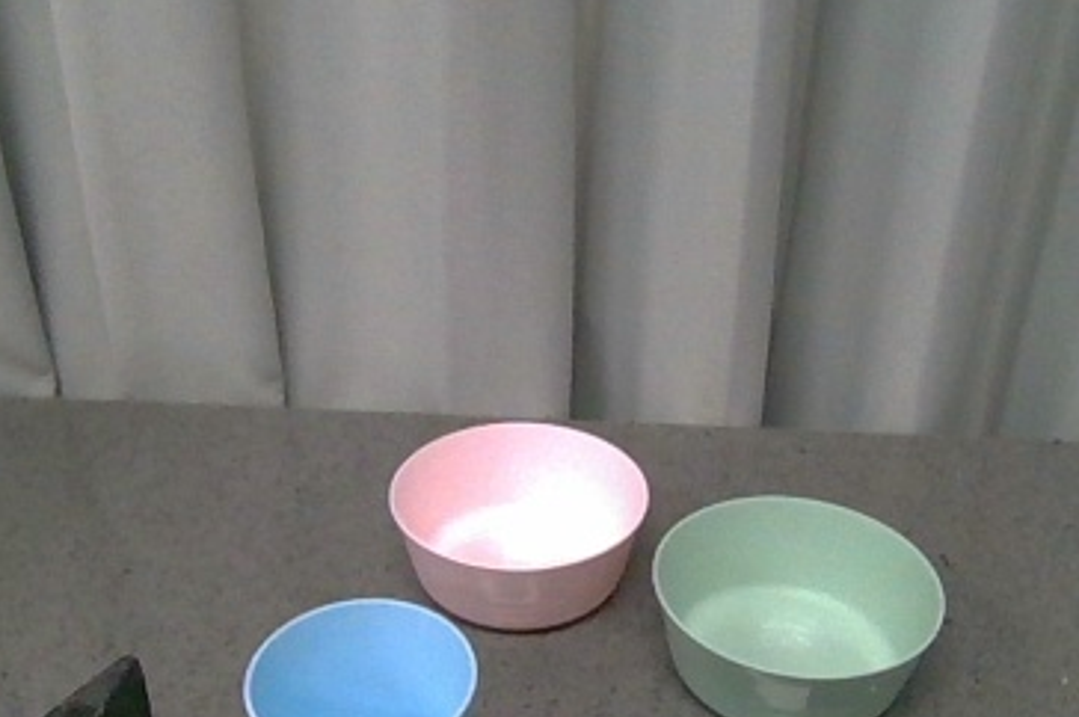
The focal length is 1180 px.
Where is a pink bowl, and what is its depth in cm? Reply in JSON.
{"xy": [517, 514], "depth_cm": 61.0}
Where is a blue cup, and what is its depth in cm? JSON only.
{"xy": [357, 691], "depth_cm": 44.3}
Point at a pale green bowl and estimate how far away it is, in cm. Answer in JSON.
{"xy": [804, 605], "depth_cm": 54.4}
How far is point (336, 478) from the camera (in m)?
0.646
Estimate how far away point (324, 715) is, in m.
0.437
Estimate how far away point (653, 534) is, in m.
0.606
